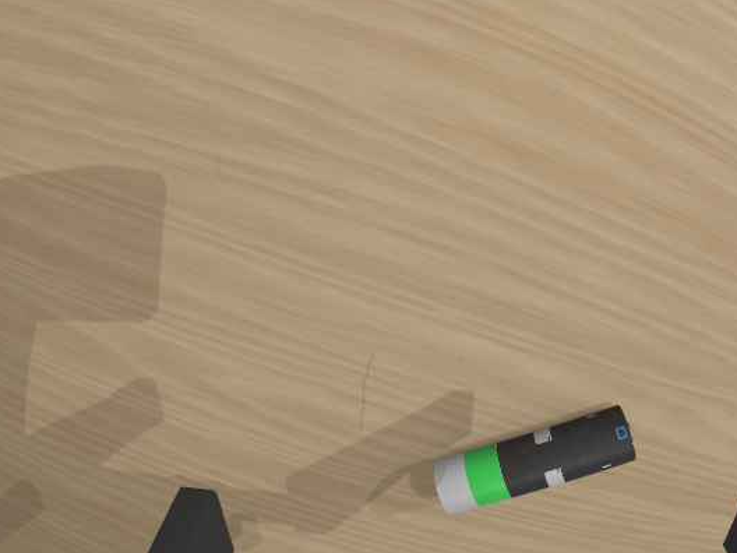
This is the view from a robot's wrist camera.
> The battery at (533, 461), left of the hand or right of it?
Right
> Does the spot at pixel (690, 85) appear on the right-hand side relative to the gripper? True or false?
True
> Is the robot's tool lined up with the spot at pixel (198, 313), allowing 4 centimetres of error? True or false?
False
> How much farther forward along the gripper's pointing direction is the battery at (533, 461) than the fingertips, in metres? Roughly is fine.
0.08 metres
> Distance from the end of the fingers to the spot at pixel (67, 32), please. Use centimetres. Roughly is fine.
18 centimetres
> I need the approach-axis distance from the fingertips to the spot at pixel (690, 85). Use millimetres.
94 millimetres
